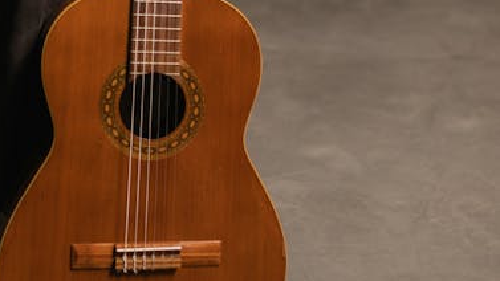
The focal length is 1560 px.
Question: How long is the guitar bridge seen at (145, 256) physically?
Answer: 0.19 meters

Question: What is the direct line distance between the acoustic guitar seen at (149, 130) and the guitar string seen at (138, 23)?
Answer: 0.15 meters

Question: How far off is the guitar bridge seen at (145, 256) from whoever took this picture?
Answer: 1.98 meters

